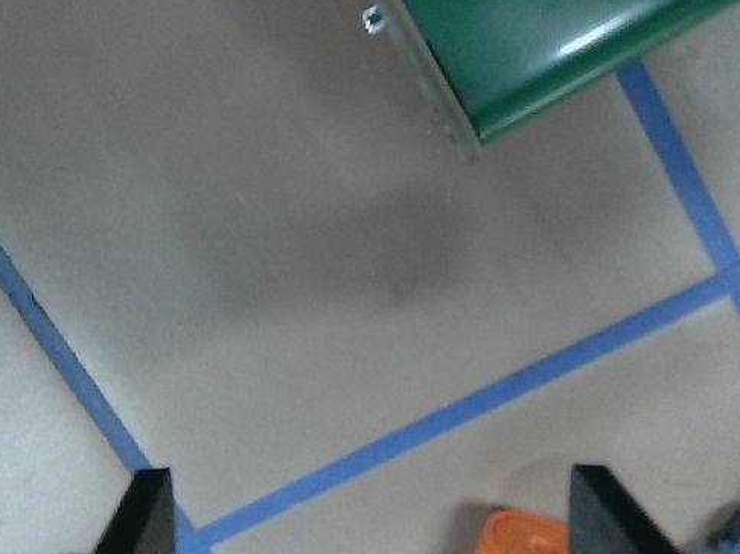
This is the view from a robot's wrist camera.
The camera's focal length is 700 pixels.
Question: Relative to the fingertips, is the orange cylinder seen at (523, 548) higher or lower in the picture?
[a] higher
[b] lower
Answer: b

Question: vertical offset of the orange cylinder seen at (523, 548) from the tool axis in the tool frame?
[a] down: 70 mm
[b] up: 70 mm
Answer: a

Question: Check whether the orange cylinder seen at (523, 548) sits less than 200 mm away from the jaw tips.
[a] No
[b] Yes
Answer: b

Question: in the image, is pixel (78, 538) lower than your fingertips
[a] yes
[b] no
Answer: a

